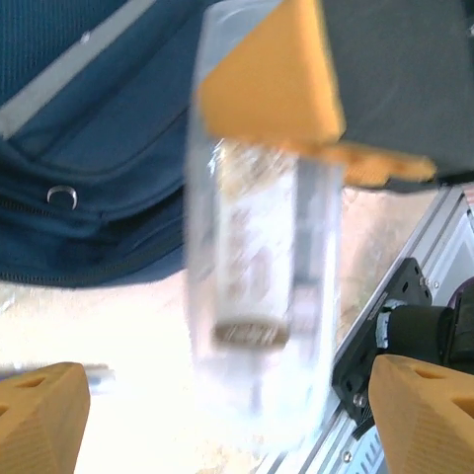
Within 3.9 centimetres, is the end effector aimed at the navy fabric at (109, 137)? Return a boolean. false
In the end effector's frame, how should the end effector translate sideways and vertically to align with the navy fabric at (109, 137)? left by 5.3 centimetres; up by 3.5 centimetres
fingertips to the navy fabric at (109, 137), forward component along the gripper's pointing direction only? approximately 10.7 centimetres
